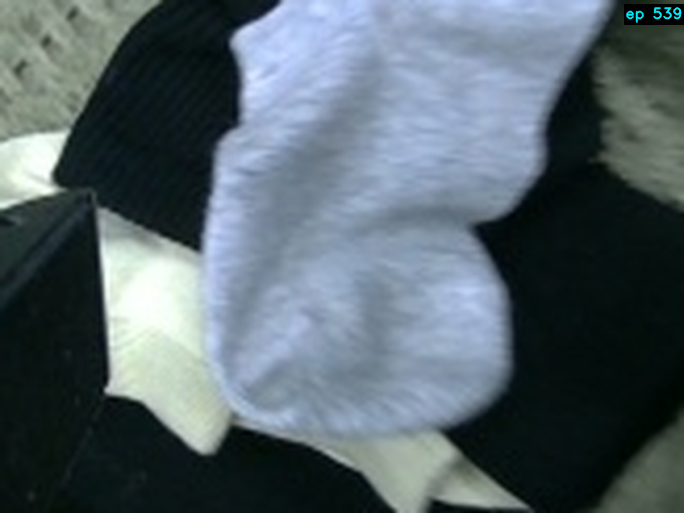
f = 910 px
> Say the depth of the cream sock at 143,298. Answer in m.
Around 0.22 m.
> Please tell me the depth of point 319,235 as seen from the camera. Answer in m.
Somewhere near 0.18 m.
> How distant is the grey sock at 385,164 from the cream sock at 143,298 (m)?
0.07 m
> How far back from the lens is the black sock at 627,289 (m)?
Roughly 0.20 m from the viewpoint.
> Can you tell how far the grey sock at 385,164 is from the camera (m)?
About 0.18 m from the camera.
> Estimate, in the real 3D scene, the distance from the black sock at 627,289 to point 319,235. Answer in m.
Just about 0.07 m.
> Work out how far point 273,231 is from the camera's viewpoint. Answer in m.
I'd say 0.17 m.
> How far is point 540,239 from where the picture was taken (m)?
Roughly 0.21 m from the viewpoint.
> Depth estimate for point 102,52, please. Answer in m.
Looks like 0.25 m.
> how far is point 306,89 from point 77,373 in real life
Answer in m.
0.09 m or so.
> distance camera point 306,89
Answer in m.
That's 0.17 m.
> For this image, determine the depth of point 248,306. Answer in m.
Somewhere near 0.17 m.
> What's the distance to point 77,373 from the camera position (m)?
Somewhere near 0.09 m.
